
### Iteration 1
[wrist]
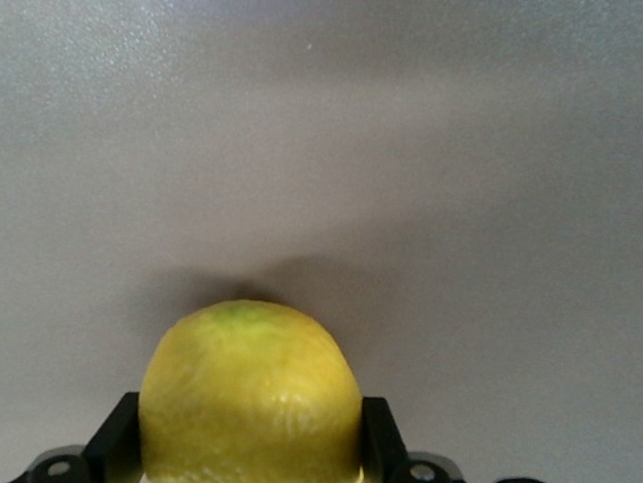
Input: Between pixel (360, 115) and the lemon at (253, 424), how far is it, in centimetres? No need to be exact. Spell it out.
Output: nine centimetres
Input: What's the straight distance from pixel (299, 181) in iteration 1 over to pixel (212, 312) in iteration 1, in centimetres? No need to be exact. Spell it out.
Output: five centimetres
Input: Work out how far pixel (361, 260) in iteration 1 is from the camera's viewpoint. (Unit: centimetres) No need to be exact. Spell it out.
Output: seventeen centimetres

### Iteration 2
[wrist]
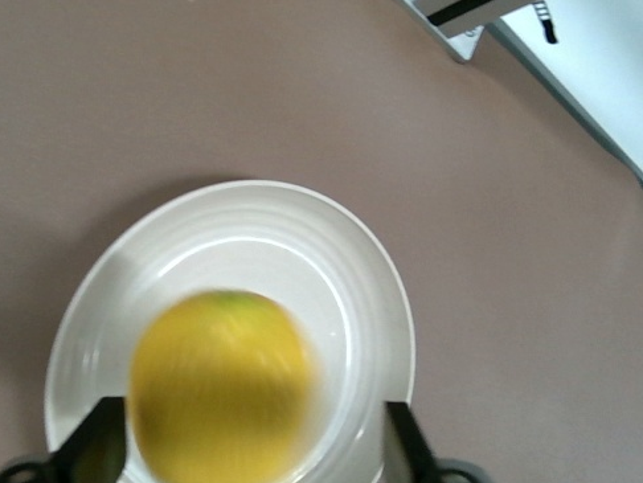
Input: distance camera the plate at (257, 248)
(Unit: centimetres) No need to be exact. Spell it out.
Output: twenty-seven centimetres
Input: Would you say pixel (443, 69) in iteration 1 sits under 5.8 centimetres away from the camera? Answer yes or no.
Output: no
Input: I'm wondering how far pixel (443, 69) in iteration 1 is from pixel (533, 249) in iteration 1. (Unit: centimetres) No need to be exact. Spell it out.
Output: six centimetres
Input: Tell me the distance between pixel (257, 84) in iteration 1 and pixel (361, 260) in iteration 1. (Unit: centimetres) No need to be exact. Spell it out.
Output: six centimetres
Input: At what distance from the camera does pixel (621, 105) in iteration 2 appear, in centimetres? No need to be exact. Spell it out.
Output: forty-two centimetres
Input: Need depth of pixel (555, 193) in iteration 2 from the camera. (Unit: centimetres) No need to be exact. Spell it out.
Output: forty-one centimetres
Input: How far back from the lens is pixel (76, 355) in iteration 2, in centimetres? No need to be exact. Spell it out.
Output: twenty-two centimetres
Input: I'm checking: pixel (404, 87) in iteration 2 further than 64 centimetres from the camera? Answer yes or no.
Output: no
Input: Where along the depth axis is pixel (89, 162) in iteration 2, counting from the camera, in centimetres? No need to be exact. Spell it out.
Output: twenty-three centimetres
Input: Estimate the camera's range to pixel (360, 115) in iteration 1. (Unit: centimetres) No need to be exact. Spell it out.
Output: fifteen centimetres
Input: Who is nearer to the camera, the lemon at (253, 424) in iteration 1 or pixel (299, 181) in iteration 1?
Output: the lemon at (253, 424) in iteration 1
